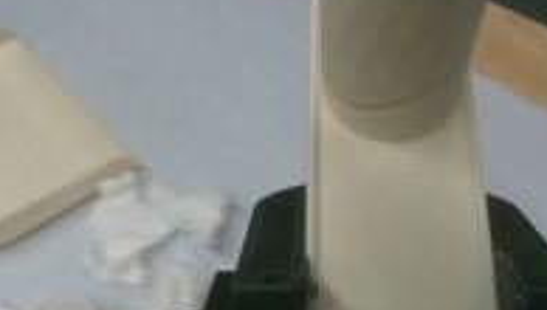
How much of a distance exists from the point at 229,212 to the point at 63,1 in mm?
257

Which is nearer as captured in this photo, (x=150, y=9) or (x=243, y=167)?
(x=243, y=167)

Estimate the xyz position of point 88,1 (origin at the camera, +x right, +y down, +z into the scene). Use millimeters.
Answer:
(-134, -111, 472)

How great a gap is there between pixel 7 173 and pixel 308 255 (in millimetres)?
297

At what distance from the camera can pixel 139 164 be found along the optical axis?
334 mm

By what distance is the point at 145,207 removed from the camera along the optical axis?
1.023ft

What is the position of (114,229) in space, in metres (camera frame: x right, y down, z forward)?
(-0.077, 0.037, 0.304)

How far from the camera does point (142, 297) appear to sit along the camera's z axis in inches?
10.87

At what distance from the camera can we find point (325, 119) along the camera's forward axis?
0.098 meters

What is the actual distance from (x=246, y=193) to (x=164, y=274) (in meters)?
0.063

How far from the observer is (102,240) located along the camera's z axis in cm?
30.1

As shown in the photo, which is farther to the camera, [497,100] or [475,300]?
[497,100]

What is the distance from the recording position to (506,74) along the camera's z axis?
1.277ft

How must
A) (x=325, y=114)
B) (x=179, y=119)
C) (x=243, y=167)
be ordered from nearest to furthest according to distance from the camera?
(x=325, y=114)
(x=243, y=167)
(x=179, y=119)

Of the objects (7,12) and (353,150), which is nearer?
(353,150)

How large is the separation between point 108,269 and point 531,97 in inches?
10.43

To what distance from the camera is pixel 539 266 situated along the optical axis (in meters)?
0.078

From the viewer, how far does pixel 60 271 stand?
292 millimetres

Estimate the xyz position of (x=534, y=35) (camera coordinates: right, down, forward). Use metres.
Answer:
(0.179, -0.082, 0.415)

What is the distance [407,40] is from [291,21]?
0.353 meters

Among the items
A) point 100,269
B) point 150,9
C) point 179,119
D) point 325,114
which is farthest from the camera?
point 150,9

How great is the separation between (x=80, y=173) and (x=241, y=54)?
0.129 metres

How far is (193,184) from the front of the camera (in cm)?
32.4
